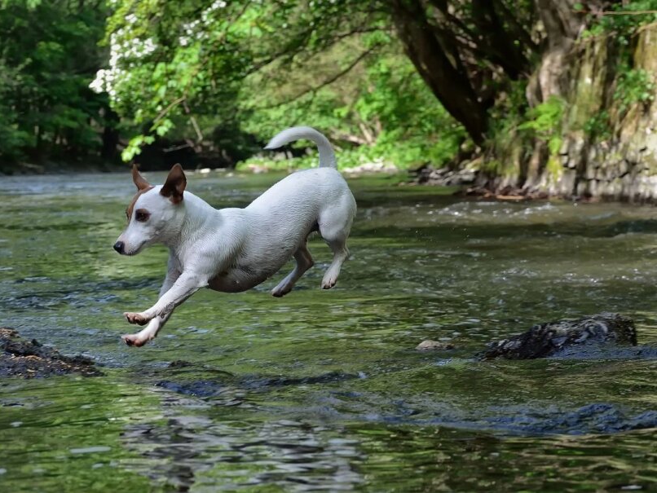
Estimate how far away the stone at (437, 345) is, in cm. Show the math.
Endpoints: (416, 346), (454, 345)
Real size ≈ 27.3 cm
Size in the image = √((454 - 416)² + (346 - 345)²) = 38 px
Focal length ≈ 1230 px
Distance = focal length × real size / size in the image = 1230 × 27.3 / 38 = 883.7 cm
